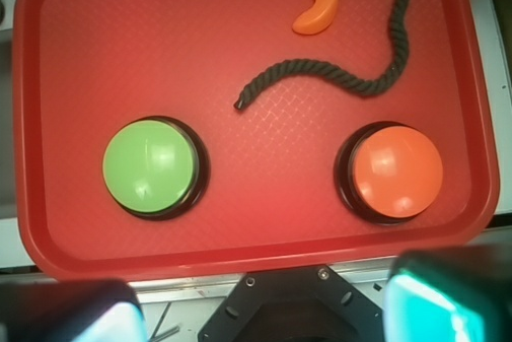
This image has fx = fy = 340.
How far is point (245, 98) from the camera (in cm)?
29.8
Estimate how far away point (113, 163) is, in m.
0.270
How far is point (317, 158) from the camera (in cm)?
30.3
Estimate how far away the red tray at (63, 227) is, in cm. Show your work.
Physical size ≈ 43.4 cm
Edges: (15, 119), (482, 78)
Size in the image = √((482 - 15)² + (119 - 78)²) = 469 px
Distance = focal length · physical size / size in the image = 340 · 43.4 / 469 = 31.5 cm
